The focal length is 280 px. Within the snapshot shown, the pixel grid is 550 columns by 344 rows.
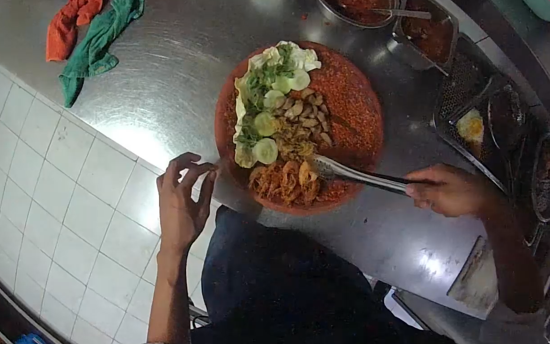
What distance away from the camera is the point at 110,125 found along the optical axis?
0.512 metres

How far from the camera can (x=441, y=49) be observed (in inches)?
21.04

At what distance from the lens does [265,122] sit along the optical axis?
51.0cm

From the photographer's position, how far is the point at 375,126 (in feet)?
1.749

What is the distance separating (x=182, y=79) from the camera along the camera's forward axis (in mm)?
524

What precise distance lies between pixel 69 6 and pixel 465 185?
87.9cm

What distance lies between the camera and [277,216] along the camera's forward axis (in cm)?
55.8

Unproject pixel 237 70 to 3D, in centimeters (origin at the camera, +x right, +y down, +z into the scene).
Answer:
(-6.6, -18.6, 48.1)

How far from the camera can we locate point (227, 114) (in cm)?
49.2

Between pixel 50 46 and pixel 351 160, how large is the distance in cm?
75.5

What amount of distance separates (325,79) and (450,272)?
0.619 m

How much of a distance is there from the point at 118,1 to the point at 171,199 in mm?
492

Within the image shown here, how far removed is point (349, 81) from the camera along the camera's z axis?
530mm

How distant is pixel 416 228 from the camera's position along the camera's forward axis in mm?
607

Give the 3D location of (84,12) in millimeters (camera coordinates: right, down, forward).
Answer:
(-450, -388, 466)

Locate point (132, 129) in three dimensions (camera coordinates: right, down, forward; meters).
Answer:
(-0.298, -0.088, 0.519)

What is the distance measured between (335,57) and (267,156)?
0.806 ft

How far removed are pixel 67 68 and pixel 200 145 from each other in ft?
1.263
